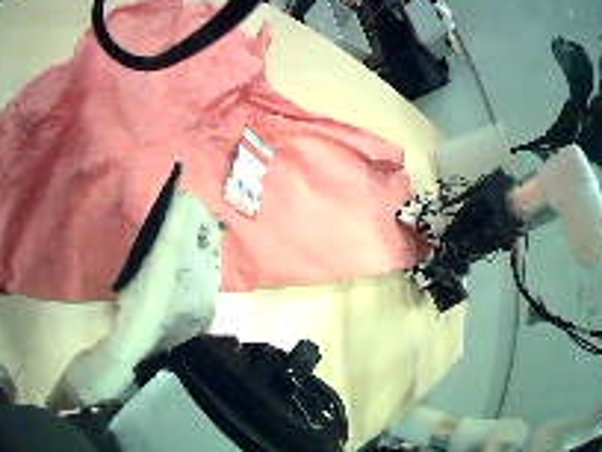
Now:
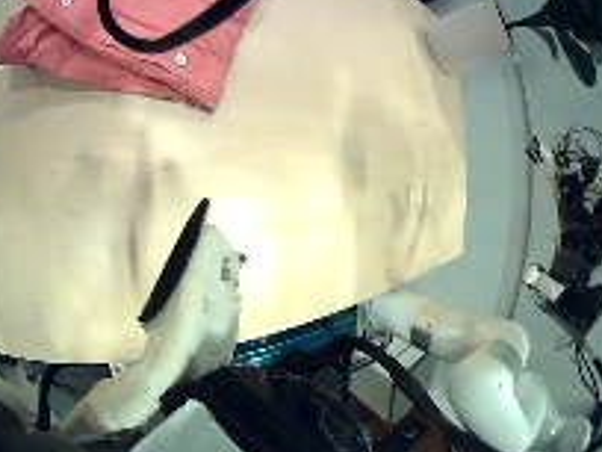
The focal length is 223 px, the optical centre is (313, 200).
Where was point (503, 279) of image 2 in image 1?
[497, 357]
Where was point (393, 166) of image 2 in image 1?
[418, 308]
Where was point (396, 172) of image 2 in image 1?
[420, 312]
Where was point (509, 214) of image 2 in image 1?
[500, 300]
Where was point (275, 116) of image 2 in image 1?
[337, 302]
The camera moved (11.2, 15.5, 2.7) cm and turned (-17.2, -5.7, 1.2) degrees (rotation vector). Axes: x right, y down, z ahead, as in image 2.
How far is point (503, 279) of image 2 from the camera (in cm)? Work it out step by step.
Same point in image 1: (497, 357)
Lens distortion: too large to triangulate
Estimated depth ≈ 82.9 cm
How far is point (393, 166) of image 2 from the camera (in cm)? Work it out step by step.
Same point in image 1: (418, 308)
Lens distortion: too large to triangulate
Estimated depth ≈ 40.5 cm
